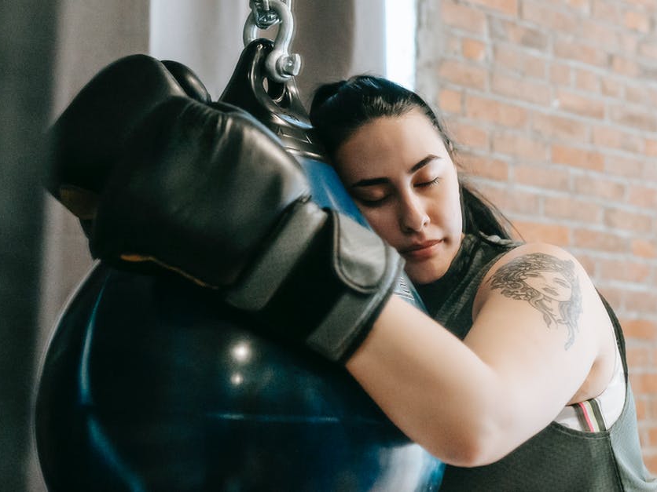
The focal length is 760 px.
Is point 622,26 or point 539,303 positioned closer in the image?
point 539,303

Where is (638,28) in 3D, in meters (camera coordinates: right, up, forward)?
(0.91, 0.64, 2.27)

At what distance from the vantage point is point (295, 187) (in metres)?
0.59

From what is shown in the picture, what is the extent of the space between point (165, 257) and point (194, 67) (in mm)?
900

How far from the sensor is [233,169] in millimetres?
574

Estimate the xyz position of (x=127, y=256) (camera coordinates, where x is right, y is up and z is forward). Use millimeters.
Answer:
(-156, -8, 586)

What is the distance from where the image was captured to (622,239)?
2.13 meters

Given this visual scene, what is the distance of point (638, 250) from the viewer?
2.17 metres

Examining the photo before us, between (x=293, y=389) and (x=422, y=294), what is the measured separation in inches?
21.0

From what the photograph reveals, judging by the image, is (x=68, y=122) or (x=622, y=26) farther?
(x=622, y=26)

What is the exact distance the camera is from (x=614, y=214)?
83.9 inches

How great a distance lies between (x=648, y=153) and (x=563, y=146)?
0.36 m

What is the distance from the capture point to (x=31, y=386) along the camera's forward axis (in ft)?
3.94

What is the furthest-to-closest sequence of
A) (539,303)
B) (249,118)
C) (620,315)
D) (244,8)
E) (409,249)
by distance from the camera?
(620,315) > (244,8) > (409,249) > (539,303) > (249,118)

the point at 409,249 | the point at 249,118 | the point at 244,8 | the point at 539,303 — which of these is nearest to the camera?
the point at 249,118

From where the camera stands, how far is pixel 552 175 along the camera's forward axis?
2.01 meters

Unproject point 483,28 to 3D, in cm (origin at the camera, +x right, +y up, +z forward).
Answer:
(39, 55, 192)

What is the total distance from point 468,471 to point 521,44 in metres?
1.34

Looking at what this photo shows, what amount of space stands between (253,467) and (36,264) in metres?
0.79

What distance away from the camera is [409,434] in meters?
0.61

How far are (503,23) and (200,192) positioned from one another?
1.59 m

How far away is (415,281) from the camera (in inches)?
41.5

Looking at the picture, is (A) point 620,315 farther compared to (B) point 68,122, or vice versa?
(A) point 620,315
